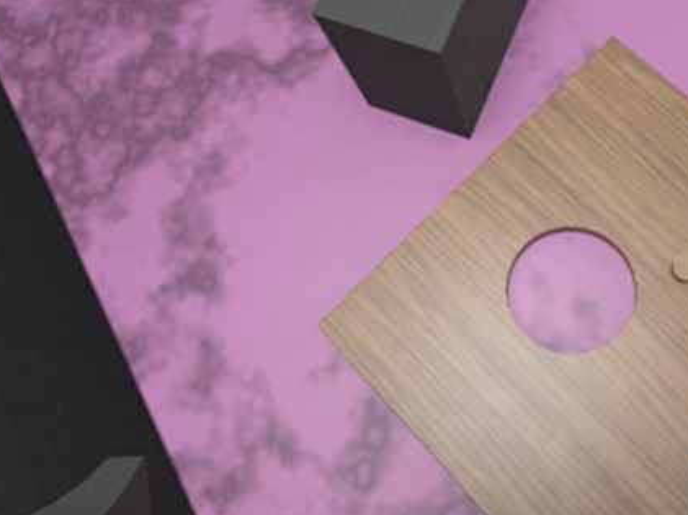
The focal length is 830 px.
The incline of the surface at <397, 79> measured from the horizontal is 90°.
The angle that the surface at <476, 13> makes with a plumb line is 0°.
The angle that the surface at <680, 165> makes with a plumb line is 90°.
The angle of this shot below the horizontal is 71°.
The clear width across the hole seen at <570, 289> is 0.05 m.
